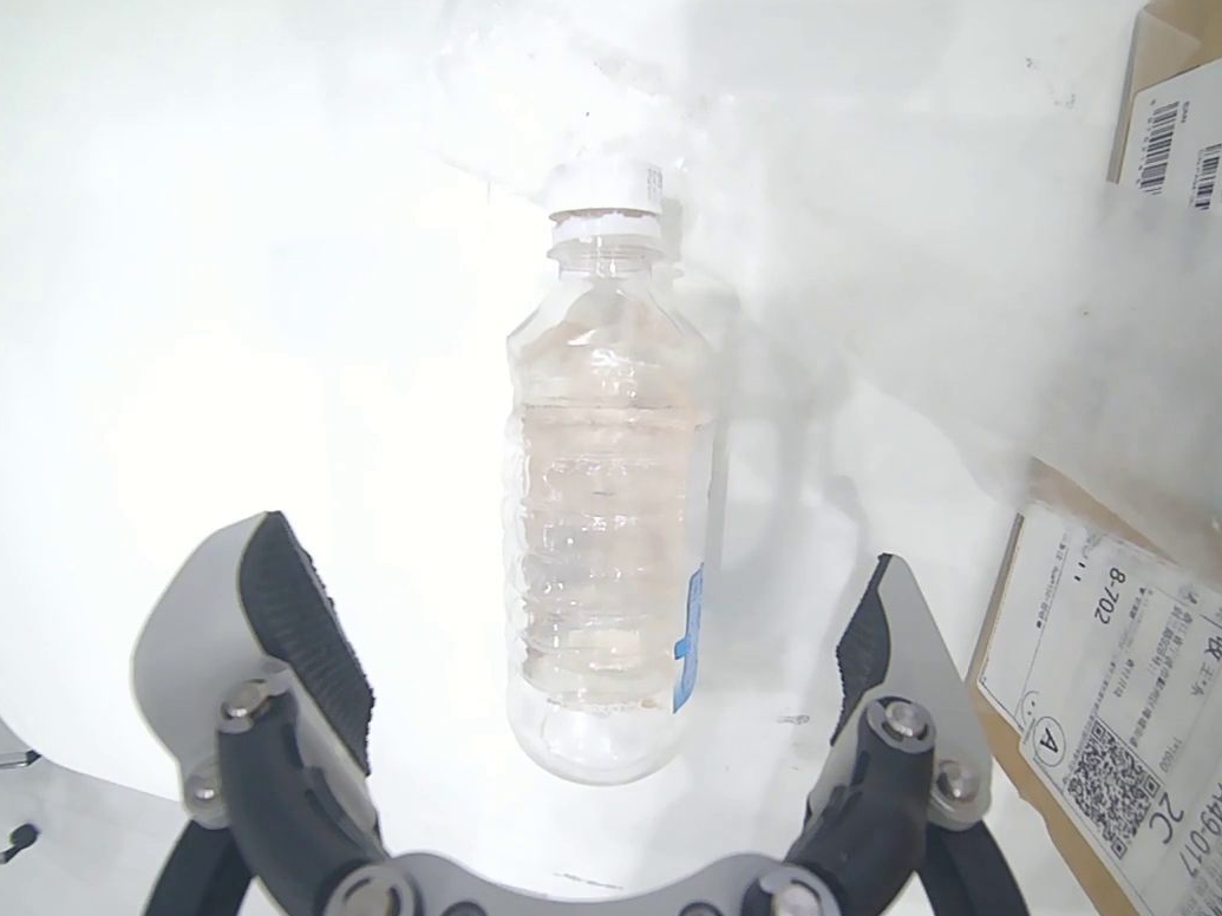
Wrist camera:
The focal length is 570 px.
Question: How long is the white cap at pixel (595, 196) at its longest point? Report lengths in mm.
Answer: Roughly 27 mm

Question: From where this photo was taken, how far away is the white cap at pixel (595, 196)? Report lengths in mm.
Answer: Roughly 131 mm

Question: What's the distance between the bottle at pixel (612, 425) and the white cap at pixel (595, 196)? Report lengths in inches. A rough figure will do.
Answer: Roughly 2 in

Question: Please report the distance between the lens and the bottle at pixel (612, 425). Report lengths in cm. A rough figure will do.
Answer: Roughly 14 cm

